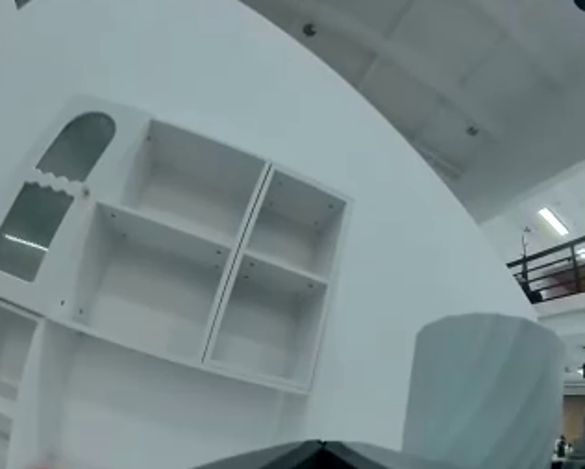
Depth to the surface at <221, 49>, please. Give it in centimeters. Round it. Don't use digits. one hundred forty-six centimetres
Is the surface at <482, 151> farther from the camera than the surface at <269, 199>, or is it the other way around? the surface at <482, 151>
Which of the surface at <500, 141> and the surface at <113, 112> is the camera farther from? the surface at <500, 141>
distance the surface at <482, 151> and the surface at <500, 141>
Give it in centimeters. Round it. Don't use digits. thirty-nine centimetres
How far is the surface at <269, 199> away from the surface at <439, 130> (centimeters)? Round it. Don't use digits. four hundred seventy-eight centimetres
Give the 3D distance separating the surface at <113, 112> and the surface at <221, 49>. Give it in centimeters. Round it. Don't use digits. ninety-two centimetres
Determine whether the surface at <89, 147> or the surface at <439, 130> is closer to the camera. the surface at <89, 147>
